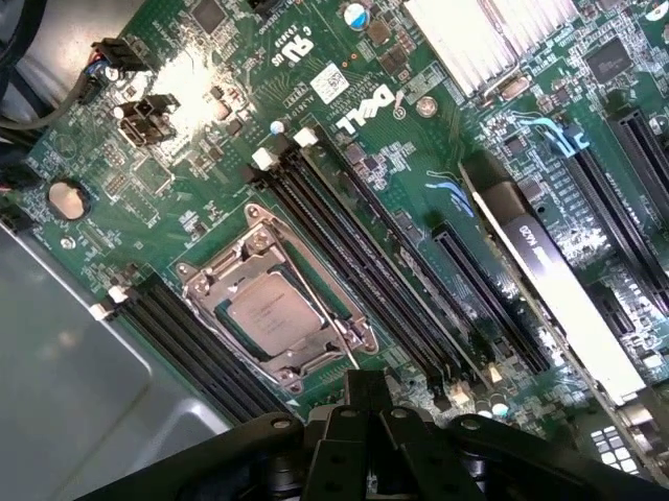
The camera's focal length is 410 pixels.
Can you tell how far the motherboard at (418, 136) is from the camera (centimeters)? 18 cm
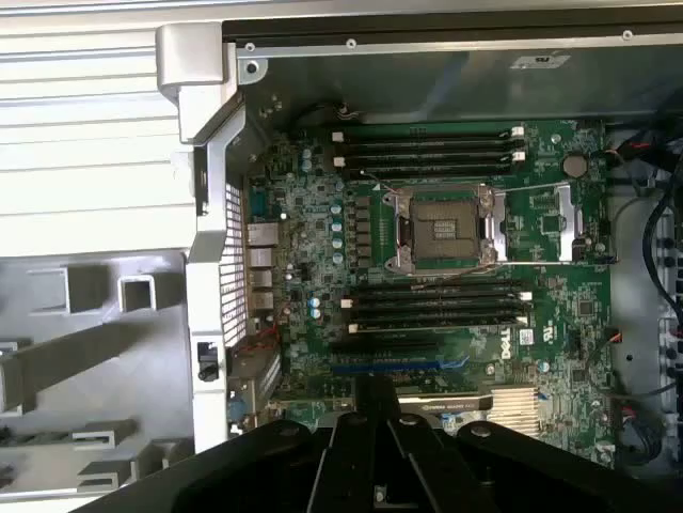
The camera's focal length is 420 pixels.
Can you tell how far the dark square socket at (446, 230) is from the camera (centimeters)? 36 cm
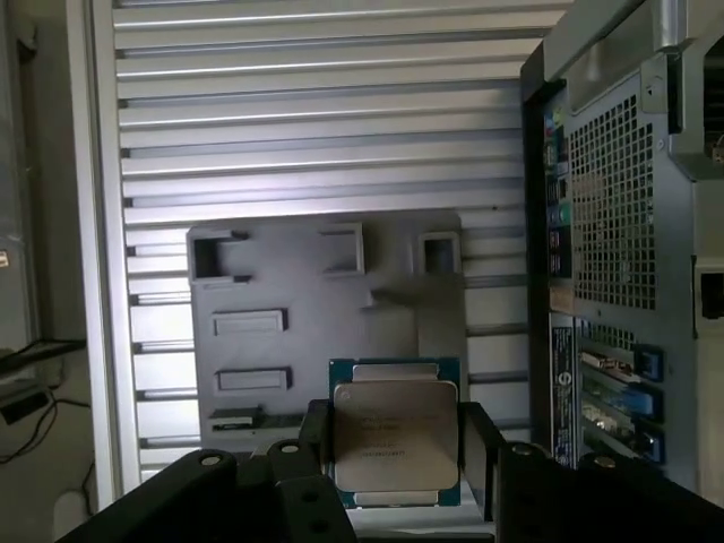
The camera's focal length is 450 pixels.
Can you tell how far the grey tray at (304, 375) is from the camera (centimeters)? 35 cm
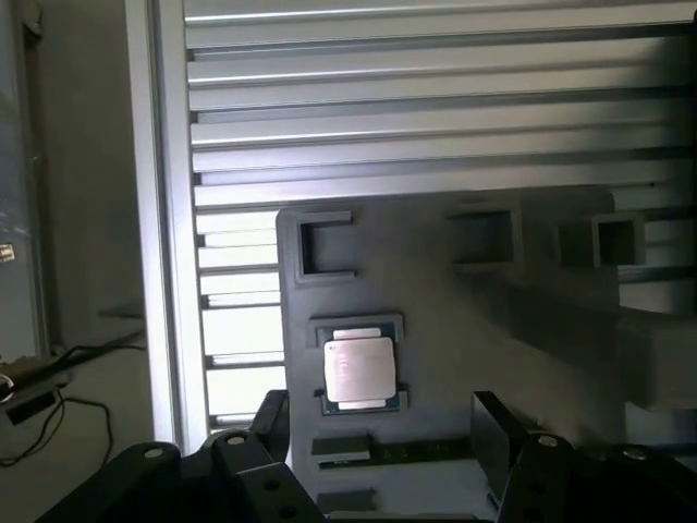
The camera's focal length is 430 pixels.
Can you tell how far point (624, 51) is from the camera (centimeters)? 27 cm
